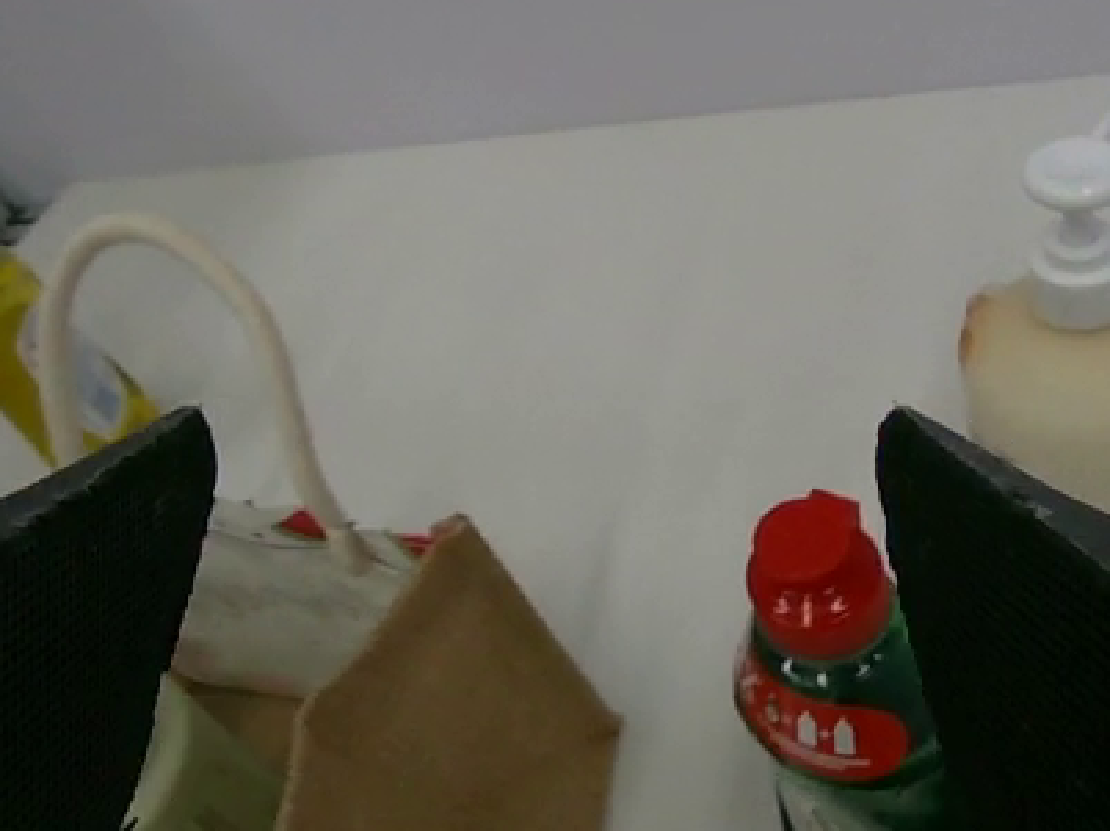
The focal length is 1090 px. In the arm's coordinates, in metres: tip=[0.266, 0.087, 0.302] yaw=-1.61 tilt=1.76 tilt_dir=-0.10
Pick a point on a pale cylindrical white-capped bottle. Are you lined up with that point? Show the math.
Pale cylindrical white-capped bottle: at (1086, 363)
Where the gripper would land, going straight down: below the picture
Gap right in the picture ≈ 0.121 m
Gap up in the picture ≈ 0.140 m
Picture right, in the arm's axes = (cos(yaw), sin(yaw)) = (cos(-1.61), sin(-1.61)) = (-0.039, -0.999)
Picture up, in the arm's axes = (-sin(yaw), cos(yaw)) = (0.999, -0.039)
Move = gap right × picture right + gap up × picture up = 0.121 × (-0.039, -0.999) + 0.140 × (0.999, -0.039) = (0.135, -0.126) m
Goal = tip + move = (0.266, 0.087) + (0.135, -0.126) = (0.401, -0.039) m
Distance to move = √(0.135² + (-0.126)²) = 0.185 m
Lined up (within 0.02 m)? 0.185 ≥ 0.02, so no
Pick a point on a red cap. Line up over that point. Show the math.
Red cap: at (818, 578)
Where the gripper would land, going straight down: below the picture
Gap right in the picture ≈ 0.029 m
Gap up in the picture ≈ 0.030 m
Picture right, in the arm's axes = (cos(yaw), sin(yaw)) = (cos(-1.61), sin(-1.61)) = (-0.039, -0.999)
Picture up, in the arm's axes = (-sin(yaw), cos(yaw)) = (0.999, -0.039)
Move = gap right × picture right + gap up × picture up = 0.029 × (-0.039, -0.999) + 0.030 × (0.999, -0.039) = (0.029, -0.030) m
Goal = tip + move = (0.266, 0.087) + (0.029, -0.030) = (0.295, 0.057) m
Distance to move = √(0.029² + (-0.030)²) = 0.042 m
Already lined up (within 0.02 m)? 0.042 ≥ 0.02, so no
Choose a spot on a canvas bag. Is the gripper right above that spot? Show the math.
Canvas bag: at (382, 666)
Where the gripper would land, going straight down: below the picture
Gap right in the picture ≈ -0.098 m
Gap up in the picture ≈ 0.068 m
Picture right, in the arm's axes = (cos(yaw), sin(yaw)) = (cos(-1.61), sin(-1.61)) = (-0.039, -0.999)
Picture up, in the arm's axes = (-sin(yaw), cos(yaw)) = (0.999, -0.039)
Move = gap right × picture right + gap up × picture up = -0.098 × (-0.039, -0.999) + 0.068 × (0.999, -0.039) = (0.072, 0.095) m
Goal = tip + move = (0.266, 0.087) + (0.072, 0.095) = (0.338, 0.182) m
Distance to move = √(0.072² + 0.095²) = 0.119 m
Lined up (within 0.02 m)? 0.119 ≥ 0.02, so no
